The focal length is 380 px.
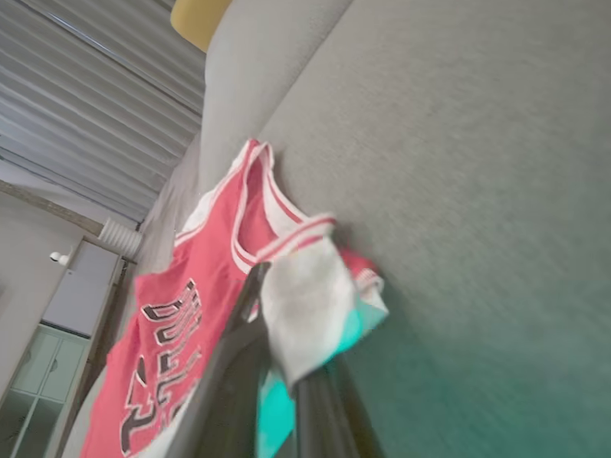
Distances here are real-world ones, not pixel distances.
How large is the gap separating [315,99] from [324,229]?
6.39 inches

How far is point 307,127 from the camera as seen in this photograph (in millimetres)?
306

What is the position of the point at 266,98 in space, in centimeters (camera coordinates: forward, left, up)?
(62.6, 6.5, 21.4)

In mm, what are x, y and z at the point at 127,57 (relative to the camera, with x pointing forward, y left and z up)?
(3290, 1585, 1530)

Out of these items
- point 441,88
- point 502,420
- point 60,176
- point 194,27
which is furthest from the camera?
point 60,176

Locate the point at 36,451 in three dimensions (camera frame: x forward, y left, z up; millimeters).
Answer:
(1772, 1390, -1154)

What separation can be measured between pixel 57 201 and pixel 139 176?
825mm

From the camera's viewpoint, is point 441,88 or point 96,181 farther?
point 96,181

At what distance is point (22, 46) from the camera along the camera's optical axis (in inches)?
120.02

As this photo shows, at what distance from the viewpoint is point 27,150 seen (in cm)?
346.9

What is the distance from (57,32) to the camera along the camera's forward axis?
3057 mm

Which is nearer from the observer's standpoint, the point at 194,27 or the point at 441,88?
the point at 441,88

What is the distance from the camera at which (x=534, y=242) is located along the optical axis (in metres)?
0.133

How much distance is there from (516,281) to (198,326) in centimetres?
21.7

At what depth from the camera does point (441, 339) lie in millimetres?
143

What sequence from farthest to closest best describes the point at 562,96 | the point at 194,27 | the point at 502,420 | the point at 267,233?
the point at 194,27 > the point at 267,233 > the point at 562,96 > the point at 502,420

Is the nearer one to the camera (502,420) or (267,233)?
(502,420)

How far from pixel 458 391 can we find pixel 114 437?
0.327 metres

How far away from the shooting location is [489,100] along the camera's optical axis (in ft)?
0.564

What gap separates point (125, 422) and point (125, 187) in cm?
399.9

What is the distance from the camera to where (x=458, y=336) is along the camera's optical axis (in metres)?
0.139

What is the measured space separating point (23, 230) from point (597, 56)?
3701 mm

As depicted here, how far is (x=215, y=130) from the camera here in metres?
0.789
